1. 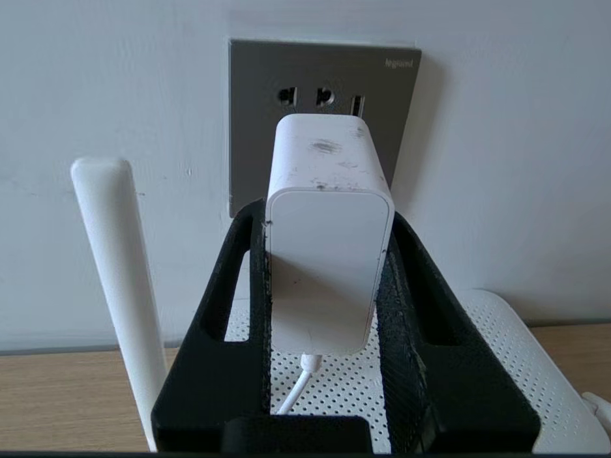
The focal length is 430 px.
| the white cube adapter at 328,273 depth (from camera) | 4.0 in |
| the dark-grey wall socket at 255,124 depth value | 7.8 in |
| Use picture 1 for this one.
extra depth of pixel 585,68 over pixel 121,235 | 4.1 in |
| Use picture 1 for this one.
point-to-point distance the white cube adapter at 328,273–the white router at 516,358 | 7.4 in |
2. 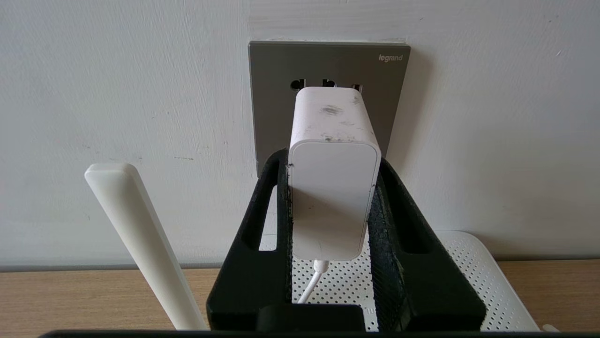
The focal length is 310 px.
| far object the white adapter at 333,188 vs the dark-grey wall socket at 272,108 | The dark-grey wall socket |
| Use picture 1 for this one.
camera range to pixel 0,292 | 9.5 in |
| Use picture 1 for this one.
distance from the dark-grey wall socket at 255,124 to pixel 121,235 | 4.0 in |
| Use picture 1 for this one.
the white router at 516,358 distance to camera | 9.5 in |
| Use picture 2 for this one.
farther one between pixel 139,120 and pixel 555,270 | Pixel 555,270 |
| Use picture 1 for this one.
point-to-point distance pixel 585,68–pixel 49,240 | 11.5 in |
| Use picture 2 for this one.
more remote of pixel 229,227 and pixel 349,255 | Pixel 229,227 |
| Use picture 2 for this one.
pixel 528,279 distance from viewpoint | 9.9 in |
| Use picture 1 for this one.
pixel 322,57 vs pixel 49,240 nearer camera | Pixel 322,57 |
